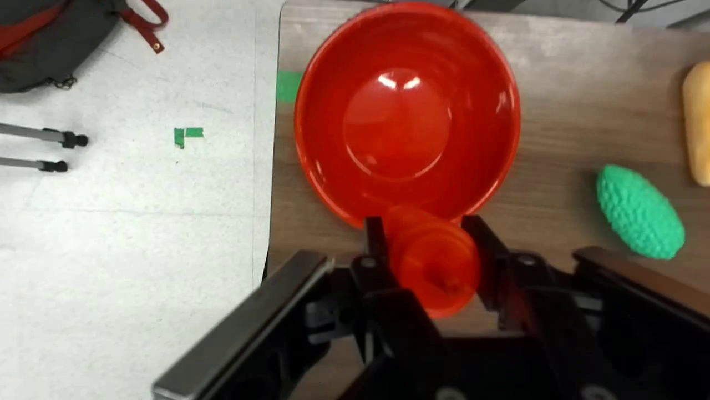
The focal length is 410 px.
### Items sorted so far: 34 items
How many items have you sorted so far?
I have sorted 34 items so far.

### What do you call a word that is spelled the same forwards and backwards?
A word that reads the same in both directions is called a palindrome.

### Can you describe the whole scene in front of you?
A shiny red bowl sits on a brown wood-patterned surface, and my black gripper is holding an orange-red object near its edge. A bumpy green object and a yellowish-tan one are on the right. On the left is a pale floor with part of a grey and red bag, two thin grey legs with black tips and some bits of green tape.

### Compute the depth of the spot near (435,266) in camera coordinates.
Approximately 0.128m.

### Compute the depth of the spot at pixel (326,50) in camera coordinates.
Approximately 0.274m.

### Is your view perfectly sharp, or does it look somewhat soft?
My view looks somewhat soft, with little fine detail.

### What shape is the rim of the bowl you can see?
The rim of the bowl is round.

